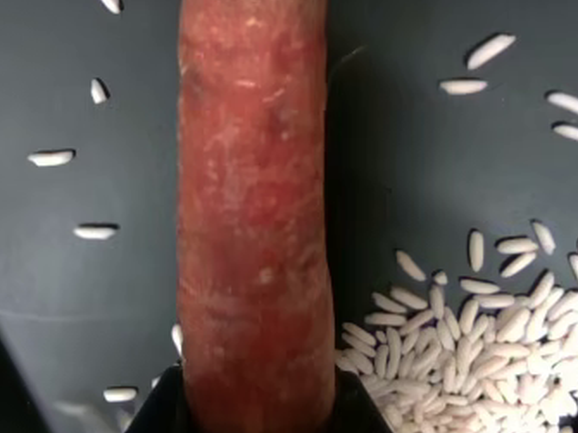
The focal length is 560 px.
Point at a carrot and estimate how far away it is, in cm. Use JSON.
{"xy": [252, 263], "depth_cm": 7.2}
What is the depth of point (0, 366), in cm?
10.4
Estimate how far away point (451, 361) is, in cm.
9.7
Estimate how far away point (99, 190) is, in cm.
9.2
